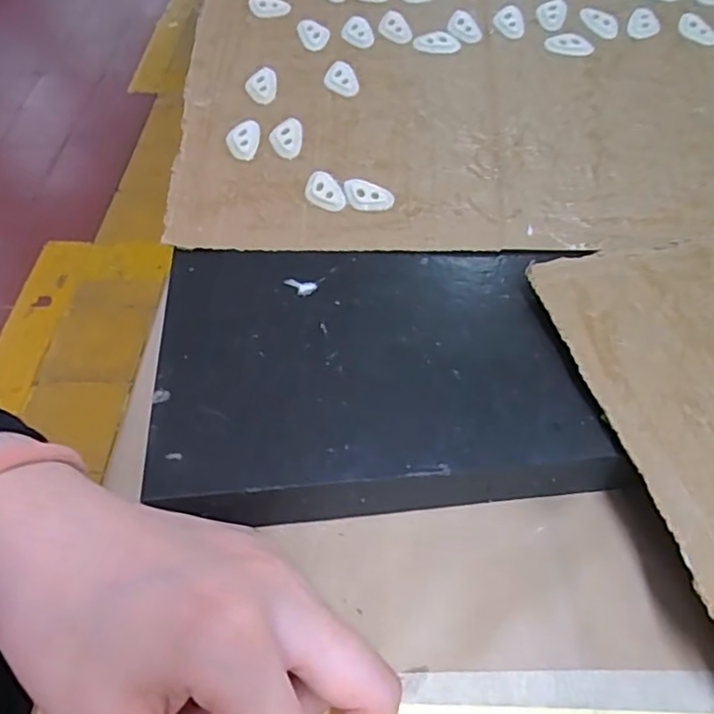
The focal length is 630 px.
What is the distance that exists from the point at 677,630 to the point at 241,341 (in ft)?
0.646

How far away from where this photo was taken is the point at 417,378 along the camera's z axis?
0.258m

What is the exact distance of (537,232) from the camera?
302 mm

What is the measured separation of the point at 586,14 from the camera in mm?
355

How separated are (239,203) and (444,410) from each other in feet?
0.502

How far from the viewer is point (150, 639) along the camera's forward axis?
16.7cm

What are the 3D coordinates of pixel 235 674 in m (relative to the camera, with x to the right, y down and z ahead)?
(-0.031, 0.082, 0.162)

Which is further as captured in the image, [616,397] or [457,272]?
[457,272]

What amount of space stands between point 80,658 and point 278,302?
164 mm

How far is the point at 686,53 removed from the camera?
34.4 cm

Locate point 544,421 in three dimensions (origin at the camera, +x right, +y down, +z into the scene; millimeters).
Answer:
(72, 25, 241)

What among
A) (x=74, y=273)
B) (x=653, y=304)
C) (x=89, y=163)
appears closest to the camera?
(x=653, y=304)

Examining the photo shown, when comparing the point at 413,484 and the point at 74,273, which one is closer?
the point at 413,484

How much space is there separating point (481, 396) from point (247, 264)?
0.426 feet

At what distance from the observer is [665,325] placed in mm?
257

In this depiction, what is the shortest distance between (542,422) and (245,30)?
0.295m

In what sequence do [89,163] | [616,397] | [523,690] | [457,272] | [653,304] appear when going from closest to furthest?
[523,690]
[616,397]
[653,304]
[457,272]
[89,163]

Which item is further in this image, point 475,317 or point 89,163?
point 89,163

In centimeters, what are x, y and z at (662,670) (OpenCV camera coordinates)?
(10.1, 10.4, 20.8)

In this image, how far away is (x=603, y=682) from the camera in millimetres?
206

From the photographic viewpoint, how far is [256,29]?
376 mm

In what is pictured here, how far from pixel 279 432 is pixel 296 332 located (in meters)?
0.051

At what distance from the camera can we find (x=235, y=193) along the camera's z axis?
0.320 m
